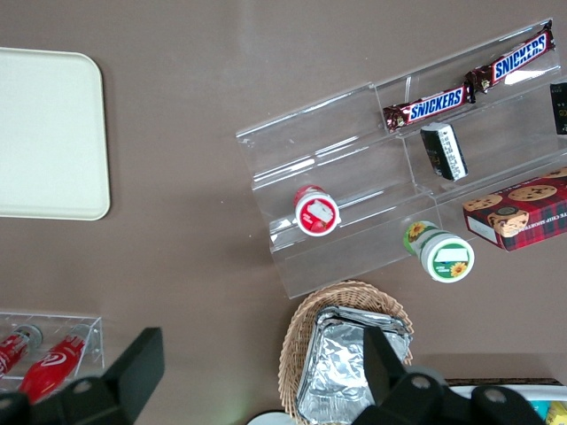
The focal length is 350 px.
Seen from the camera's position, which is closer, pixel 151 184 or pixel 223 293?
pixel 151 184

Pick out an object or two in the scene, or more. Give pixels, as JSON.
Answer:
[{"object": "cream tray", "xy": [44, 133]}]

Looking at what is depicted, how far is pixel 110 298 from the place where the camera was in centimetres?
63.1

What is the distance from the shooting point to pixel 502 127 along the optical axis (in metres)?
0.568

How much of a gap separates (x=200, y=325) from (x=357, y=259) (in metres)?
0.326

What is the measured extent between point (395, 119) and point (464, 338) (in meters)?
0.444

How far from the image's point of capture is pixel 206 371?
0.668m

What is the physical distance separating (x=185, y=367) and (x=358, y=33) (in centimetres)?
65.3

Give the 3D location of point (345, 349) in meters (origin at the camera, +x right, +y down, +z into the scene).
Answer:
(0.090, 0.225, 0.568)

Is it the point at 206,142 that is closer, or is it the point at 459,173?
the point at 459,173

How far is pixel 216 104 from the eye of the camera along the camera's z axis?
1.806 ft

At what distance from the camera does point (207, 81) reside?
1.777 ft

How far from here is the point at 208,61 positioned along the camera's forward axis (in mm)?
535

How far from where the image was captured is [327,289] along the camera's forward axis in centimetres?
61.4

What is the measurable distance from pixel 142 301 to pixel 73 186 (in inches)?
9.00

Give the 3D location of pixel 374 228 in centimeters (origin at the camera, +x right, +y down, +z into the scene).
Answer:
(12.4, 2.8, 51.0)

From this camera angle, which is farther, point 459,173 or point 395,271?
point 395,271

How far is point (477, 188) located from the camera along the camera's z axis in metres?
0.521
